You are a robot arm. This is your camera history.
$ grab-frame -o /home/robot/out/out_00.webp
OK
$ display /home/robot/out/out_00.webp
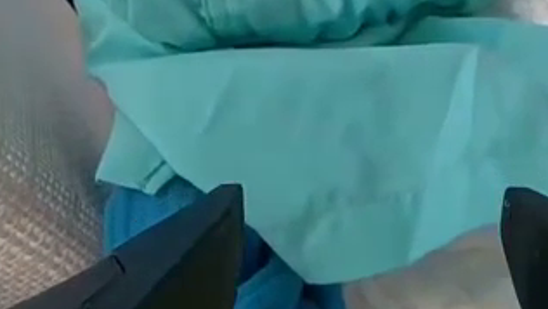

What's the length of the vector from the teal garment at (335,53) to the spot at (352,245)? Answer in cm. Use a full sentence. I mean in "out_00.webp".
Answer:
The teal garment at (335,53) and the spot at (352,245) are 7.0 centimeters apart.
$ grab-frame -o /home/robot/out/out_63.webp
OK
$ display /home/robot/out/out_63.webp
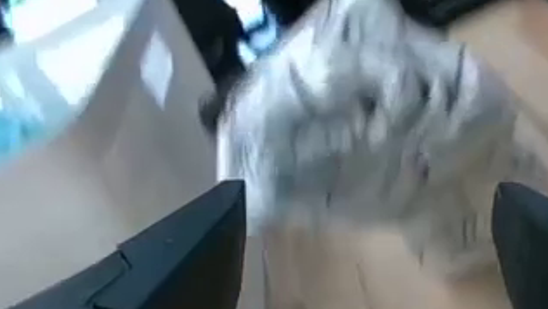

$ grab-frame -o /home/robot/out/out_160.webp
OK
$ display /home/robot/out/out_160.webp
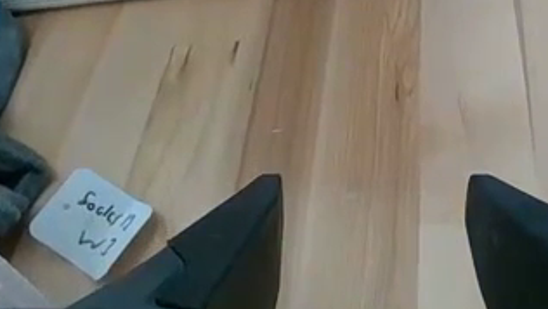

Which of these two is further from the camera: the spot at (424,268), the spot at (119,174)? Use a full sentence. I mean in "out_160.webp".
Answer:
Between the spot at (424,268) and the spot at (119,174), the one lying at greater depth is the spot at (119,174).
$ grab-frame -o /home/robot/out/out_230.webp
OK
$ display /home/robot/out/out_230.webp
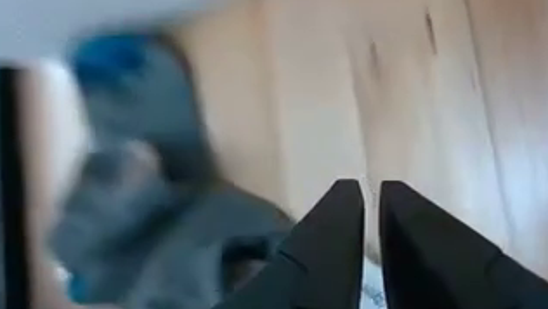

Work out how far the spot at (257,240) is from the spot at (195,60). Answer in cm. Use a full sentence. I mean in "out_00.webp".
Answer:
The vector from the spot at (257,240) to the spot at (195,60) has a length of 7.0 centimeters.
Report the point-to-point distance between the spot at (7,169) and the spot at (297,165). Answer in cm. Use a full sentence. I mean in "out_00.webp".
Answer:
Going straight from the spot at (7,169) to the spot at (297,165) covers 10.6 centimeters.
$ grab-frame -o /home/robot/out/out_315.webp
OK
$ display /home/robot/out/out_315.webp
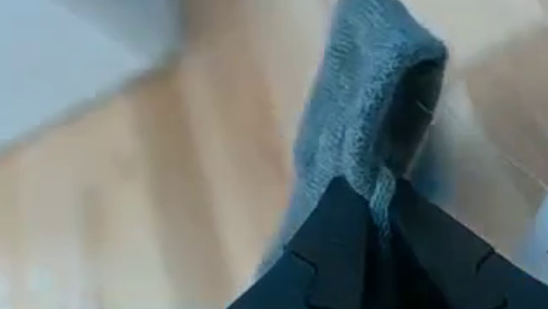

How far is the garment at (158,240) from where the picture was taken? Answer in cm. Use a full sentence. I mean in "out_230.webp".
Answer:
The garment at (158,240) lies at roughly 27.6 centimeters from the camera.
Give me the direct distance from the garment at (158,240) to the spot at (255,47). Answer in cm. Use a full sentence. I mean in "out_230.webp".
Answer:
The segment joining the garment at (158,240) and the spot at (255,47) has a length of 10.2 centimeters.
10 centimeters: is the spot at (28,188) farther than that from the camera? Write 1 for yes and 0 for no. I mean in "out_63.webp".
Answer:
1
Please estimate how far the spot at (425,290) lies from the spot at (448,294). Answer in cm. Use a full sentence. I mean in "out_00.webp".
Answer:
The 3D distance between the spot at (425,290) and the spot at (448,294) comes to 0.9 centimeters.
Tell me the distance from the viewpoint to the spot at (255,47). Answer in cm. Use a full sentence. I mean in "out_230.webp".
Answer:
The spot at (255,47) lies at roughly 26.7 centimeters from the camera.
